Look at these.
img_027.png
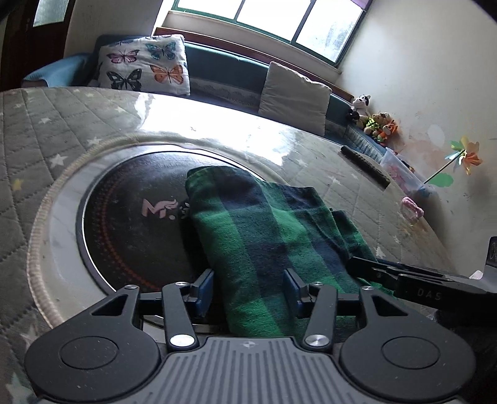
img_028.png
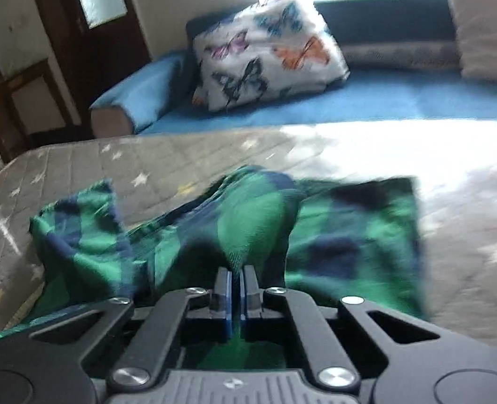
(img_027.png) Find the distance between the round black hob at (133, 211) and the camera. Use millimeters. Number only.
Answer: 202
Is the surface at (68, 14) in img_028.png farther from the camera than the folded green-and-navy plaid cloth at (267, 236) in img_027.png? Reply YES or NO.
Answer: YES
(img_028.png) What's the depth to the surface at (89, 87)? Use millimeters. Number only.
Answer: 2556
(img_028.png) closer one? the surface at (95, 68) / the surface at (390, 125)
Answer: surface at (390, 125)
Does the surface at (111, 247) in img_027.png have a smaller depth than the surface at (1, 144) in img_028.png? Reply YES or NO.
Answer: YES
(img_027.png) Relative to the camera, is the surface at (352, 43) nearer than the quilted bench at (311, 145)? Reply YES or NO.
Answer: NO
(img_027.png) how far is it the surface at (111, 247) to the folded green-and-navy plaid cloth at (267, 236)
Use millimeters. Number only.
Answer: 131
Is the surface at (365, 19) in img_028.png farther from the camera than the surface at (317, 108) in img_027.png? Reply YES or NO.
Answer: NO
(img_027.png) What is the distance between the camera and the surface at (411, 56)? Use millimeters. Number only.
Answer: 1324
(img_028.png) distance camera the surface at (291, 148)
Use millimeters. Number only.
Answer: 384
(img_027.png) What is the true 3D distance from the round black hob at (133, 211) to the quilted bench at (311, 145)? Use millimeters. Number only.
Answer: 427
